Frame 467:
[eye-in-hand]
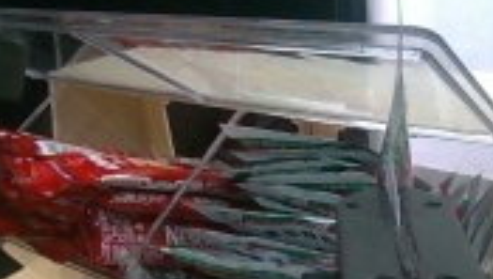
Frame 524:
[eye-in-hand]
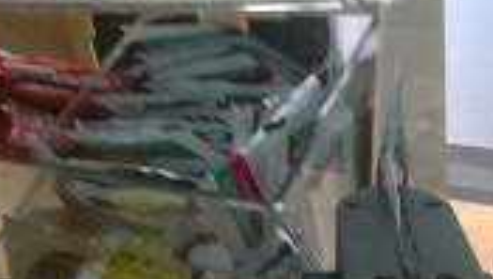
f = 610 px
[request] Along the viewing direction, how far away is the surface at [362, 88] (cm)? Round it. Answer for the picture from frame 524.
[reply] approximately 23 cm
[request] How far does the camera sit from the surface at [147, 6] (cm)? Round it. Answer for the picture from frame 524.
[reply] approximately 30 cm
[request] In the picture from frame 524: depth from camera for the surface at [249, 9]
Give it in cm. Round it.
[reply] approximately 27 cm
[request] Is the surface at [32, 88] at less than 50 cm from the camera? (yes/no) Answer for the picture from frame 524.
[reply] yes
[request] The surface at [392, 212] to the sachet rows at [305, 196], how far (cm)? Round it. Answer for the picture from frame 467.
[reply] approximately 15 cm
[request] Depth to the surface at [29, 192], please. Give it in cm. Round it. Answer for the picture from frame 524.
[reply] approximately 42 cm
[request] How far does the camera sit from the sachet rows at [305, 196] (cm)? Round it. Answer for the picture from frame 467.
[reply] approximately 26 cm
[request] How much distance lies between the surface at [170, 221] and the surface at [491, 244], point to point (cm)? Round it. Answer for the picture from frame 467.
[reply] approximately 13 cm
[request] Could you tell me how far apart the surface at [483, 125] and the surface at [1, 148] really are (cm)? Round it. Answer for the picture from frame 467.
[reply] approximately 20 cm
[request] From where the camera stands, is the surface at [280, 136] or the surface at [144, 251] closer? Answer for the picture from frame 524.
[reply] the surface at [280, 136]
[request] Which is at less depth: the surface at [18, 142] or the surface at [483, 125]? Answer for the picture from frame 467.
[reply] the surface at [483, 125]
